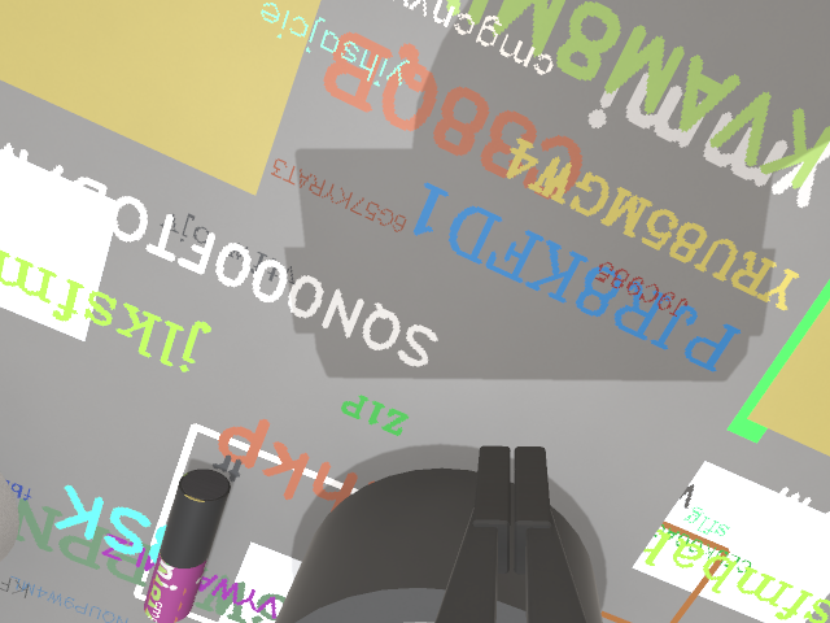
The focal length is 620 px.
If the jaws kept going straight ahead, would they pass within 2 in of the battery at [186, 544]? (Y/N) N
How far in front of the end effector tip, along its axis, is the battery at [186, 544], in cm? 2.7
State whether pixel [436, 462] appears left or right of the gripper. left
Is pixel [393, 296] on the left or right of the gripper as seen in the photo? left
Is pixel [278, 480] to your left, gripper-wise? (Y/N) Y
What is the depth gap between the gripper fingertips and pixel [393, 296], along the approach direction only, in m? 0.043
